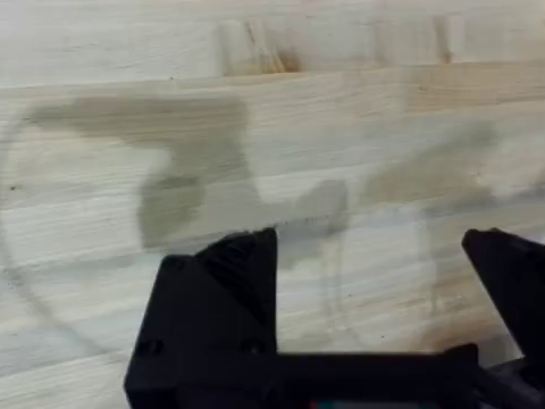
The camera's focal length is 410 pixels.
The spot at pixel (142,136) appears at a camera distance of 35 cm.
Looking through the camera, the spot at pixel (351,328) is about 44 cm away.
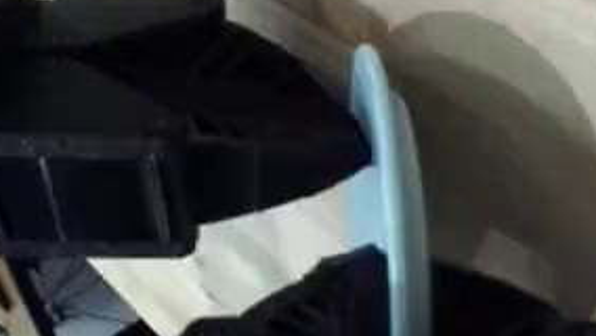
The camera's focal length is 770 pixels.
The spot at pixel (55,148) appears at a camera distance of 19 cm.
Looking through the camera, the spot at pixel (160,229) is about 20 cm away.
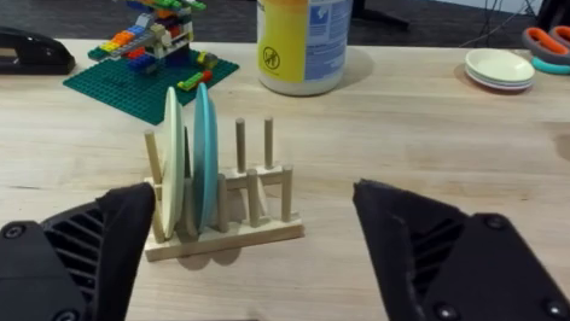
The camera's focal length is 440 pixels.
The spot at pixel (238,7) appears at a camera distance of 300 cm.
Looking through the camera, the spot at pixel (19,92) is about 52 cm away.
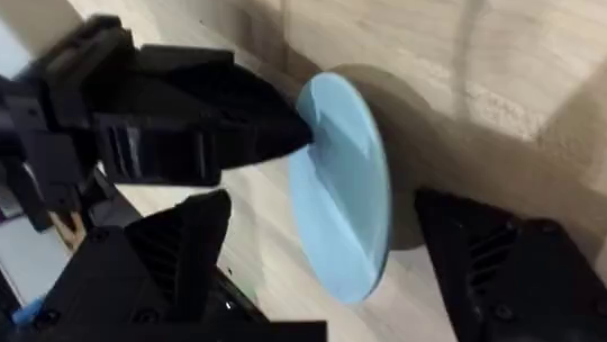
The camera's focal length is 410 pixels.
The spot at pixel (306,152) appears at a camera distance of 24 cm.
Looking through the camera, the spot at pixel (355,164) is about 18 cm away.
